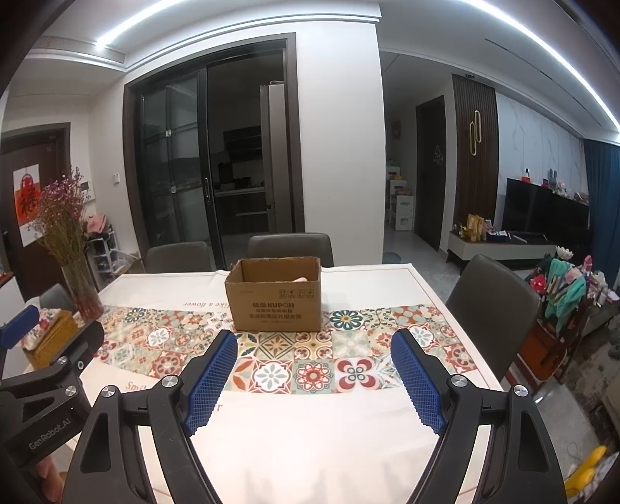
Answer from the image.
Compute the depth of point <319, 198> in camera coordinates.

It's roughly 163.7 centimetres from the lens.

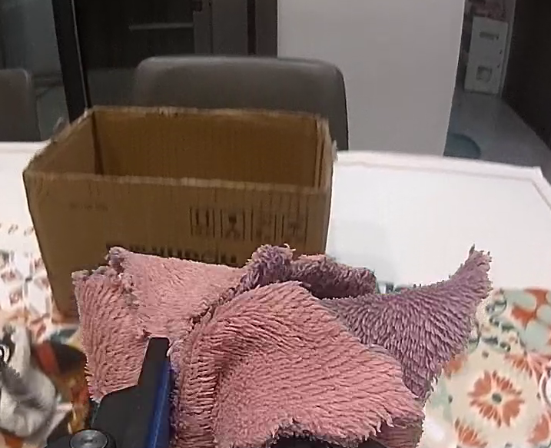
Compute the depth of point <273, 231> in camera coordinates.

It's roughly 32.4 centimetres from the lens.

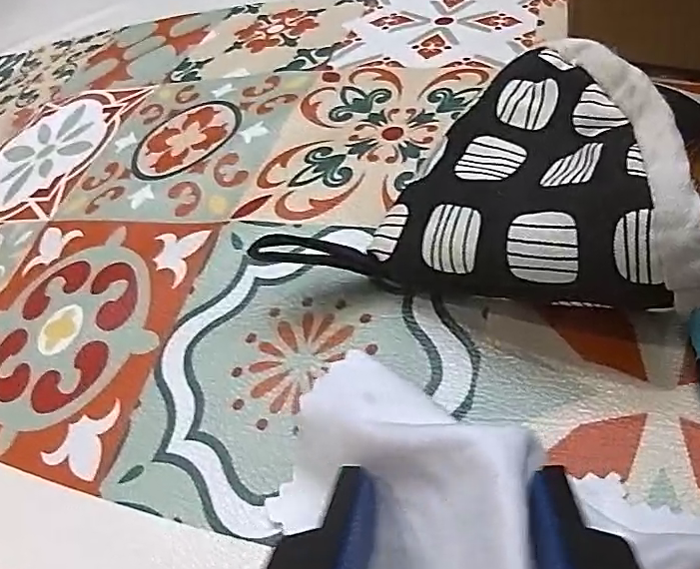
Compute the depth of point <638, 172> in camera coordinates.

It's roughly 11.7 centimetres from the lens.

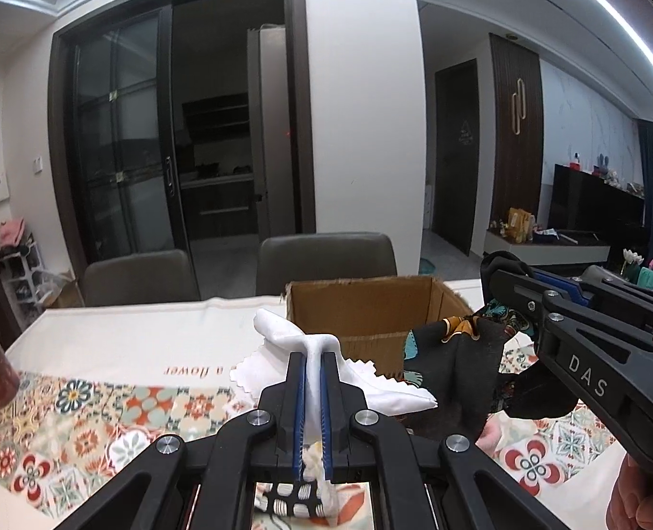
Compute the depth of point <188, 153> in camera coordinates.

It's roughly 321.2 centimetres from the lens.

